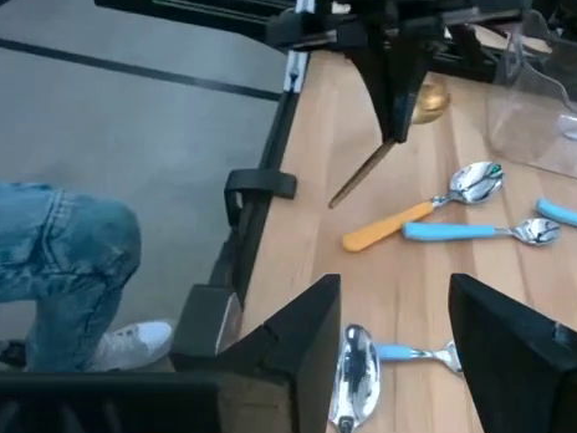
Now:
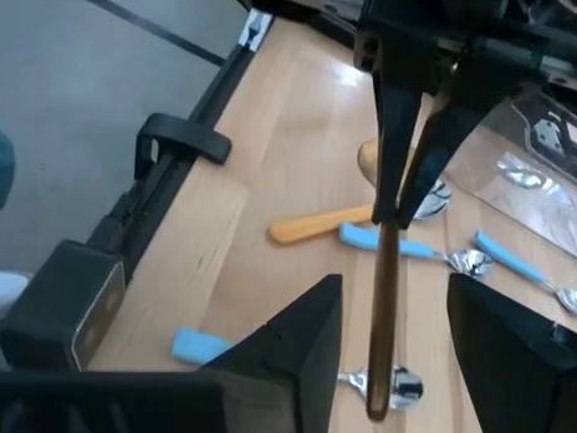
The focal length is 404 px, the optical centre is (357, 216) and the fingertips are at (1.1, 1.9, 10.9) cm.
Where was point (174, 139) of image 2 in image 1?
[251, 188]
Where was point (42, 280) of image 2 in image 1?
[190, 315]
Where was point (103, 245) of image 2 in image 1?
[220, 283]
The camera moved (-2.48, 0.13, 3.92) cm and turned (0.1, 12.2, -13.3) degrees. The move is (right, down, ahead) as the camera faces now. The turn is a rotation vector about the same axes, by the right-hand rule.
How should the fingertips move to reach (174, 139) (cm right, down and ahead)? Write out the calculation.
Match in image 1: (251, 188)
Lens distortion: small, but there's too little parallax to triangulate reliably
Estimated depth ≈ 28.6 cm
Right of the camera ≈ -13.1 cm
Down from the camera ≈ -5.5 cm
From the fingertips = (right, down, depth) - fingertips = (-13.1, -5.5, 28.6) - (1.1, 1.9, 10.9) = (-14.2, -7.4, 17.7) cm
If I closed now, would that point be between the fingertips? no
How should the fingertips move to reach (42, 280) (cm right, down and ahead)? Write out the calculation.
Match in image 1: (190, 315)
Lens distortion: small, but there's too little parallax to triangulate reliably
Estimated depth ≈ 15.9 cm
Right of the camera ≈ -12.6 cm
Down from the camera ≈ 2.5 cm
From the fingertips = (right, down, depth) - fingertips = (-12.6, 2.5, 15.9) - (1.1, 1.9, 10.9) = (-13.7, 0.6, 5.0) cm
If I closed now, would that point be between the fingertips? no
